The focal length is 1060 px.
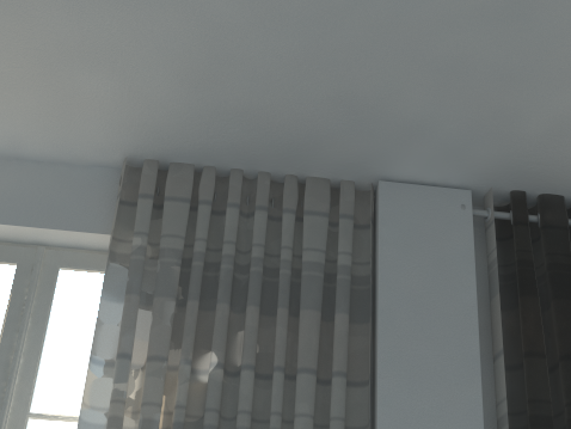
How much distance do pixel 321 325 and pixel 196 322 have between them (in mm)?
458

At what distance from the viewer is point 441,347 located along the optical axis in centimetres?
376

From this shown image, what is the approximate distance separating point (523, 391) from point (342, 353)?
683 mm

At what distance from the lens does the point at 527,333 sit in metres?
3.81

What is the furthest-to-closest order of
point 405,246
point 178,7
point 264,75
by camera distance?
point 405,246 → point 264,75 → point 178,7

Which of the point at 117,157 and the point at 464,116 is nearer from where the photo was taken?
the point at 464,116

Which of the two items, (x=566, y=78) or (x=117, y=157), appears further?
(x=117, y=157)

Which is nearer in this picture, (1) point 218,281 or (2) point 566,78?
(2) point 566,78

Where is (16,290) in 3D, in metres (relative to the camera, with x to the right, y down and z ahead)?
(-0.99, 0.28, 4.00)

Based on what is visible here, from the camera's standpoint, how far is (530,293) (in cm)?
391

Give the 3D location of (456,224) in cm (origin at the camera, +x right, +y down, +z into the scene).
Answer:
(67, 4, 409)

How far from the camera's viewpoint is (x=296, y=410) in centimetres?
360

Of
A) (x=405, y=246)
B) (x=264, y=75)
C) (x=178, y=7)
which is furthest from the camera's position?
(x=405, y=246)

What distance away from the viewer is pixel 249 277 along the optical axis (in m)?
3.92

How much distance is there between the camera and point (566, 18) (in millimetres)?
3441

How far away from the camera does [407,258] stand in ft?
13.0

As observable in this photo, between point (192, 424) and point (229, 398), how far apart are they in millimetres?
159

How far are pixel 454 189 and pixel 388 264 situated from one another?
47 centimetres

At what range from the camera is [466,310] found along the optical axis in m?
3.86

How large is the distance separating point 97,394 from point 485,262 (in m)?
1.57

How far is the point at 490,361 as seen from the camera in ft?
12.7

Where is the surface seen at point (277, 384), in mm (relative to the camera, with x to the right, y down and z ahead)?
(-26, 585, 3648)

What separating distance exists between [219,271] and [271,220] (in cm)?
32
